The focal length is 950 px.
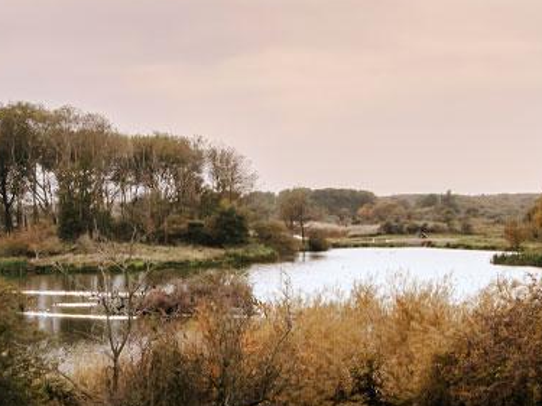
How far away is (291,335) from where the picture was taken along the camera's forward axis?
23.9 meters

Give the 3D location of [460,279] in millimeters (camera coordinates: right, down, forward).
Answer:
(11966, 4937, 63022)

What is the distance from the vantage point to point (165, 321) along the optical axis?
80.7 ft

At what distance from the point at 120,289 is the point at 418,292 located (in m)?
36.6

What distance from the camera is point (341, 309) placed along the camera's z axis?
97.6 ft

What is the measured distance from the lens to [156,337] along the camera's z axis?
22.3 m

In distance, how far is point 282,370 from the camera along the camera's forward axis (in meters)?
22.4

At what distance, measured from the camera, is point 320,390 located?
23.5m

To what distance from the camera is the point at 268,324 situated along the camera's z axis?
24836 mm

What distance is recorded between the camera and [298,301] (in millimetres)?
32469

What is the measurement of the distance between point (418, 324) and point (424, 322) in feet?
1.17

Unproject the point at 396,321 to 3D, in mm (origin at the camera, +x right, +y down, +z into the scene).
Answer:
(3322, 3237, 26537)

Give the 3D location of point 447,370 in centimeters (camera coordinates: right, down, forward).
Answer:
(393, 383, 2228)

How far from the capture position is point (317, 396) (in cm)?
2321
